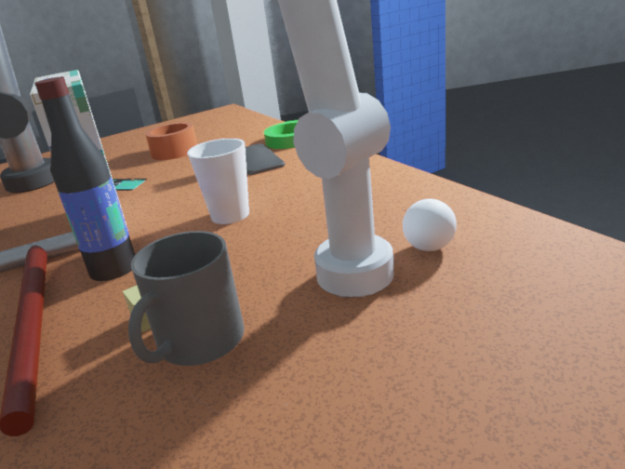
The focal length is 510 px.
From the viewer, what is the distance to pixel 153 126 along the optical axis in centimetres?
126.1

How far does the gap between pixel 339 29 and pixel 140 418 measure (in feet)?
1.170

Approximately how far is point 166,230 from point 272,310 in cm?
26.8

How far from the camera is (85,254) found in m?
0.588

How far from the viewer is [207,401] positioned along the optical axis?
0.410 m

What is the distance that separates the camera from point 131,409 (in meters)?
0.410

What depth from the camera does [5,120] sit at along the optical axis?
87.5 cm

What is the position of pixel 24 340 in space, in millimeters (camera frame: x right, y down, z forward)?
(-271, 100, 469)

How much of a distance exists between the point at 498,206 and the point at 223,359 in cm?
39.8

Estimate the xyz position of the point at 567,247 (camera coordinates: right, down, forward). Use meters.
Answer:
(0.265, 0.014, 0.553)

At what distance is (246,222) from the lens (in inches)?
27.50

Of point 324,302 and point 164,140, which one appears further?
point 164,140

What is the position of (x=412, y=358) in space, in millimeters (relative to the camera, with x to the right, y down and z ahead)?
(82, 102, 430)

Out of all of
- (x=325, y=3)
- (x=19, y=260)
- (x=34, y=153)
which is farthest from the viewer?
(x=34, y=153)

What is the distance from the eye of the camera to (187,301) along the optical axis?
42.0 cm

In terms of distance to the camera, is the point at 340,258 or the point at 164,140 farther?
the point at 164,140

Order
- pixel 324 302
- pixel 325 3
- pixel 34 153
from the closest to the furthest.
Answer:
pixel 325 3, pixel 324 302, pixel 34 153

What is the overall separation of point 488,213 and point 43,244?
57.0 cm

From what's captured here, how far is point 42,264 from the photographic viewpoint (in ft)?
2.020

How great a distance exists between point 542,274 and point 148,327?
0.391 metres

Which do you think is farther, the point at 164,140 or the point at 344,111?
the point at 164,140

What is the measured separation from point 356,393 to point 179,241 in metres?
0.214

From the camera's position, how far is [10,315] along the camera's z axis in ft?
1.824
